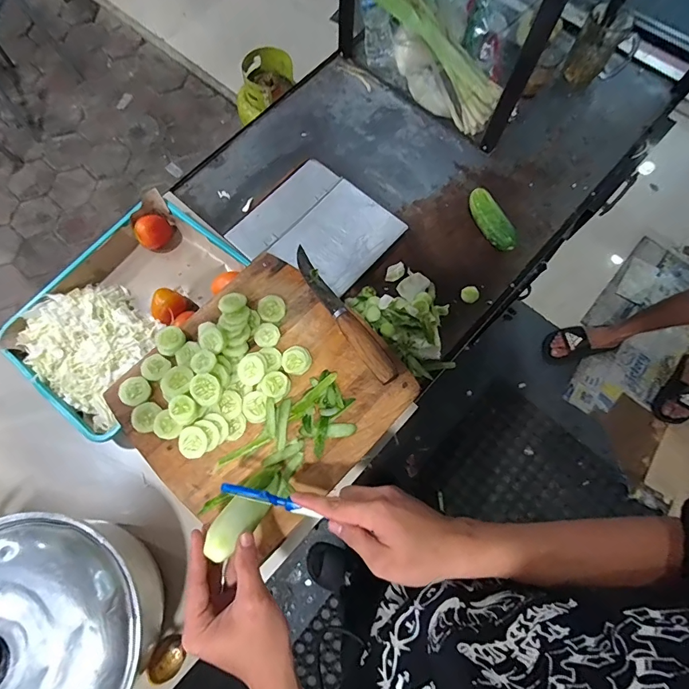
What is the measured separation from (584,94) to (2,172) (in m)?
2.307

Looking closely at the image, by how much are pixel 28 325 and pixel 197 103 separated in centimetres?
180.3

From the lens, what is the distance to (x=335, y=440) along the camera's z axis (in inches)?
19.25

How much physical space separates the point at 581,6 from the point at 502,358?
99.6 centimetres

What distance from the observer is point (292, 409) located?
0.487 meters

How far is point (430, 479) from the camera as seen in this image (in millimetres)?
1427

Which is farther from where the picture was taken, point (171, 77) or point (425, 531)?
point (171, 77)

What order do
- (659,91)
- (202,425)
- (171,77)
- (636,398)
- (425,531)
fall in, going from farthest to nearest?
(171,77), (636,398), (659,91), (202,425), (425,531)

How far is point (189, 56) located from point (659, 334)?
244.1 cm

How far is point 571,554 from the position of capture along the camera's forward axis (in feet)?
1.186

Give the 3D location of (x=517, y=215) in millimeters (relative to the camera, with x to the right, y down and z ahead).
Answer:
(314, -236, 785)

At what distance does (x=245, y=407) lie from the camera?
490 mm

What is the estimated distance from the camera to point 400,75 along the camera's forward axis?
0.832 metres

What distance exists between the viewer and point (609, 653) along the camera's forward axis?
10.19 inches

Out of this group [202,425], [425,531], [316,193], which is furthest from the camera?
[316,193]

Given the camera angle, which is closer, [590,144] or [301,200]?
[301,200]

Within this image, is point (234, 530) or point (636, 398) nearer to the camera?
point (234, 530)

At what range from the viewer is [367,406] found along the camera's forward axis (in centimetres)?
50.2

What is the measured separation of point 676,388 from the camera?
151.1 cm

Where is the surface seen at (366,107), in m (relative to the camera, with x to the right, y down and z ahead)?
(0.041, -0.473, 0.841)

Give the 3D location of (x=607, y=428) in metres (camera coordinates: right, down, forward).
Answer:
(0.914, 0.293, 1.502)

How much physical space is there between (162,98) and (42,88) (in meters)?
0.587

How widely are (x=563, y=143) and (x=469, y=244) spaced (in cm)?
29.0
